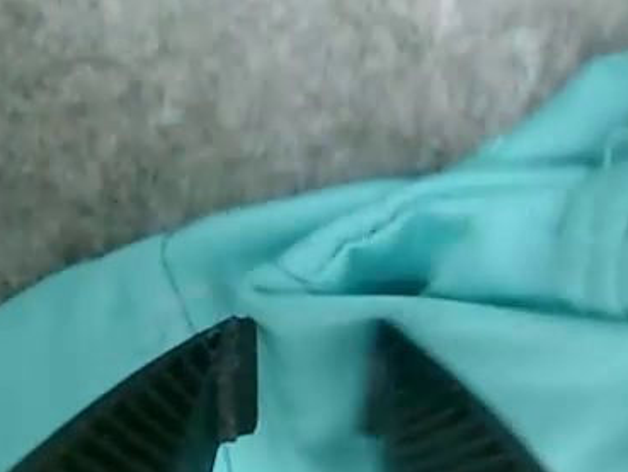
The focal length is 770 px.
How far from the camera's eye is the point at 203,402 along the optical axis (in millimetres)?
112

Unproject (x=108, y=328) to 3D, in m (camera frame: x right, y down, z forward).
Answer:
(-0.037, 0.017, 0.140)

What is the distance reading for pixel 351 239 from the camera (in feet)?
0.430

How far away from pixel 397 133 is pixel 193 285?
0.045 m

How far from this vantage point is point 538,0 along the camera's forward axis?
130 mm

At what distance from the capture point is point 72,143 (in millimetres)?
137

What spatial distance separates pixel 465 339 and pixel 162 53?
0.072 m

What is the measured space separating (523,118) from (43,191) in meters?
0.087

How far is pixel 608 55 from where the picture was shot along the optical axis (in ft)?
0.432

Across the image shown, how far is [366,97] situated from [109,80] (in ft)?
0.148

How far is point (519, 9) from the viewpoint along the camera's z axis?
13.1 cm

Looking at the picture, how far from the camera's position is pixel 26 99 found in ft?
0.437

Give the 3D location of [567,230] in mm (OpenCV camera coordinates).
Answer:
(42, -1, 132)

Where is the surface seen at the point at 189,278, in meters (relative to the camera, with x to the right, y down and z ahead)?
(-0.022, 0.008, 0.136)

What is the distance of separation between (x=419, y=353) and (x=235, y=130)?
50 millimetres

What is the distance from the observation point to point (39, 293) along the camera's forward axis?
0.465 feet

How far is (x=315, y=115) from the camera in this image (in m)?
0.136

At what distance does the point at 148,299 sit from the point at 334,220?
36mm
